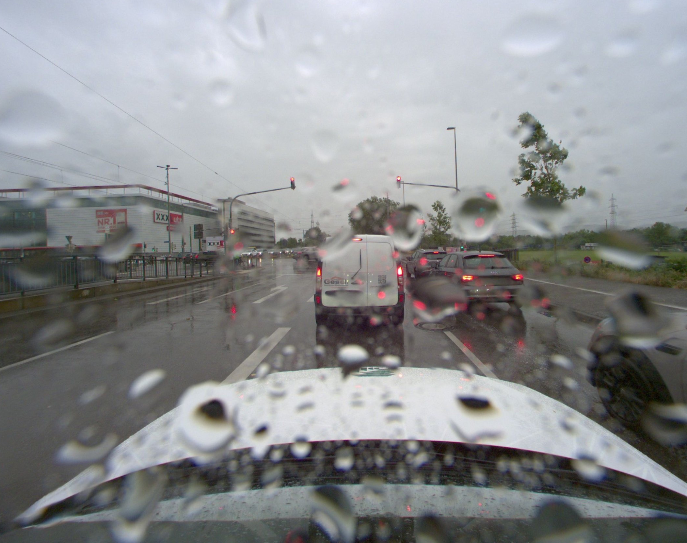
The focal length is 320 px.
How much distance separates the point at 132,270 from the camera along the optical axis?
12140 millimetres

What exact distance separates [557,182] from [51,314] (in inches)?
754

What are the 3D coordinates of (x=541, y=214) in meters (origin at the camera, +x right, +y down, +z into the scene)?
(11.10, -3.11, 16.73)

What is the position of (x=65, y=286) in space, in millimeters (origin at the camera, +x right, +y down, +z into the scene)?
(-7792, 365, 9535)

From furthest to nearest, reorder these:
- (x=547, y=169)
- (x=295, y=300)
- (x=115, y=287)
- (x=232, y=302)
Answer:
(x=232, y=302), (x=547, y=169), (x=115, y=287), (x=295, y=300)

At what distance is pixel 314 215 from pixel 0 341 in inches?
311

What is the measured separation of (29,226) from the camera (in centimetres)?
2033

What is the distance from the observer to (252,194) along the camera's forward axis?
23.3 m

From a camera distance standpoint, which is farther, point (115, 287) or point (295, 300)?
point (115, 287)

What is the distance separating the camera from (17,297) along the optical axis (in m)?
8.44

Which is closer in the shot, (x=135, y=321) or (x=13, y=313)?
(x=13, y=313)

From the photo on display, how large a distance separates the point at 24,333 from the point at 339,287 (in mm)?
8050

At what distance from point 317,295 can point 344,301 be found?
1.73 ft

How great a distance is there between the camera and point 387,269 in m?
5.89

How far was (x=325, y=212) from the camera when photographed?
5845mm

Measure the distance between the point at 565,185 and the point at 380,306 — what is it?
45.9ft

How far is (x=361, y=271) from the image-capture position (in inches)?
232

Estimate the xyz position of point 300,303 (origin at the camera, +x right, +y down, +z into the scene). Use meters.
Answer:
(-0.76, 0.56, 5.91)

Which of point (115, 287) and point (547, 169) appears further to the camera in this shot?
point (547, 169)

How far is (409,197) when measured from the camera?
23.0 m

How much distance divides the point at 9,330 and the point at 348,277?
8.17 m

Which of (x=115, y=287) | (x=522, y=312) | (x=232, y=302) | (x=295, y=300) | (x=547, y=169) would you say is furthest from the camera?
(x=232, y=302)

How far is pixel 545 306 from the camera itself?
24.4 feet
